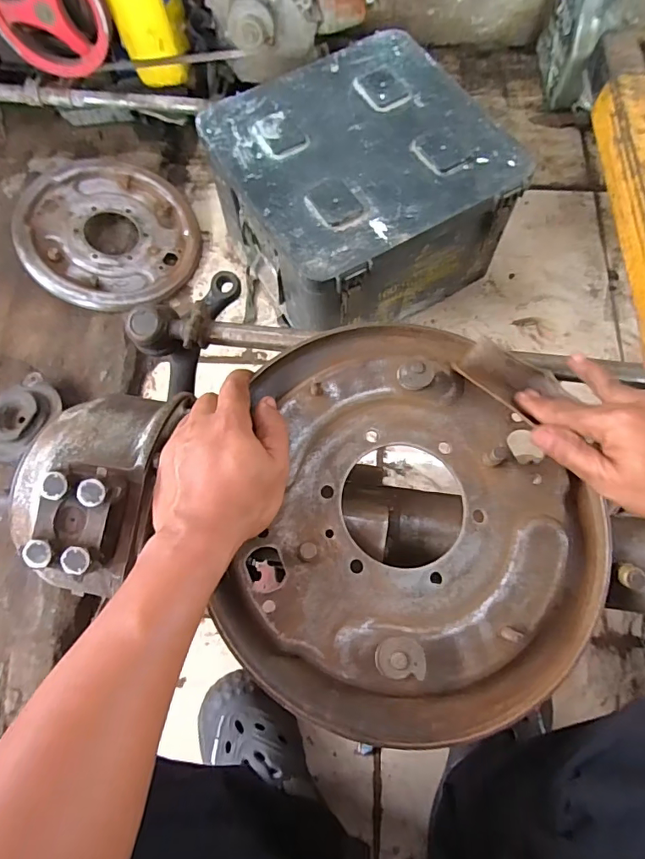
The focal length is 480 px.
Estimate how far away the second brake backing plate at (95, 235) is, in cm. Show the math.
Edge pixels: (11, 235), (201, 235)
Real size: about 33.5 cm
Apparent size = 201 - 11 = 190 px
Distance = focal length * real size / apparent size = 480 * 33.5 / 190 = 84.6 cm
